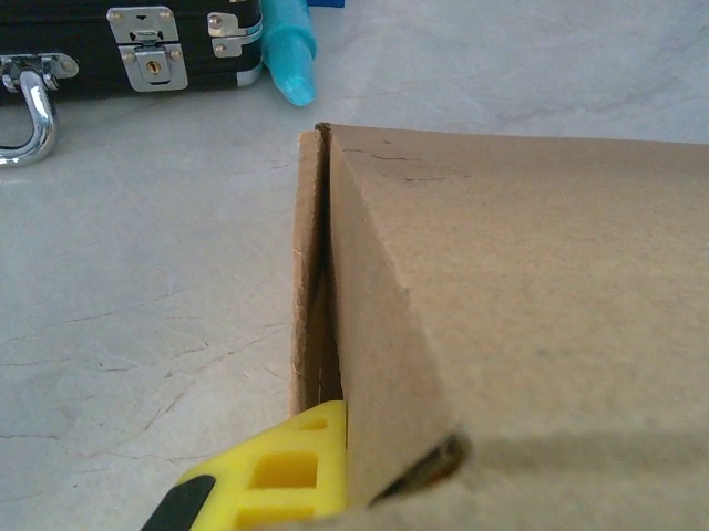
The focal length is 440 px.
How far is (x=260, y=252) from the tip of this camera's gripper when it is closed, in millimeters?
110

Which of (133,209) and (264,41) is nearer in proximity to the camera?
(133,209)

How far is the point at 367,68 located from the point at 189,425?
22.1 cm

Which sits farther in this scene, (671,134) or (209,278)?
(671,134)

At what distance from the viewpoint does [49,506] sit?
132 millimetres

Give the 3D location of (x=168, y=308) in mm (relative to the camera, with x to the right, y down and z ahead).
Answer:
(-70, 16, 170)

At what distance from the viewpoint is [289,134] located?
227 mm

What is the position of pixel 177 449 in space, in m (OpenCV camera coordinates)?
(-0.057, 0.061, 0.145)

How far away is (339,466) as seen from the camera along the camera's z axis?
0.066 meters

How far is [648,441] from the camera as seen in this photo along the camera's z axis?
0.039 meters

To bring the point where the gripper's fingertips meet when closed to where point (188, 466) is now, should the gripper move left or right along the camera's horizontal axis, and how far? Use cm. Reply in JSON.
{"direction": "left", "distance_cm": 5.3}

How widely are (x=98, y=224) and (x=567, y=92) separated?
281 millimetres

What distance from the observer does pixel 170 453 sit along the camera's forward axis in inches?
5.66

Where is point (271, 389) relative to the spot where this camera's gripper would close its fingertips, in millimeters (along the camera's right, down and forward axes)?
(-29, 10, 66)

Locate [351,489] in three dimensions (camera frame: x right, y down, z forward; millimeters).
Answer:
(0, 31, 60)

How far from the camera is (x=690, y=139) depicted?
0.266m

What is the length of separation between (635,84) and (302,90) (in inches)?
9.08

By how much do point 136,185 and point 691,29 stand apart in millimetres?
422

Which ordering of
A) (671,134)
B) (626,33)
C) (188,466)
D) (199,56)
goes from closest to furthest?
(188,466) < (199,56) < (671,134) < (626,33)

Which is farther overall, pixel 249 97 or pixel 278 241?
pixel 249 97

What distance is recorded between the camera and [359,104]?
246mm

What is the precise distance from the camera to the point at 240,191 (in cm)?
20.4

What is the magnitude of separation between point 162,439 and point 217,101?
0.173 metres

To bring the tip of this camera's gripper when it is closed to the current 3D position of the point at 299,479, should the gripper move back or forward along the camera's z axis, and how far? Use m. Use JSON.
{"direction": "back", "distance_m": 0.021}

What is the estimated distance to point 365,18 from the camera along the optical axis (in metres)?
0.293

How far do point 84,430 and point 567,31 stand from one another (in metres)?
0.381

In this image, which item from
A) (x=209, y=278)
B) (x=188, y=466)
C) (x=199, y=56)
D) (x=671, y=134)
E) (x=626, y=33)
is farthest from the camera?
(x=626, y=33)
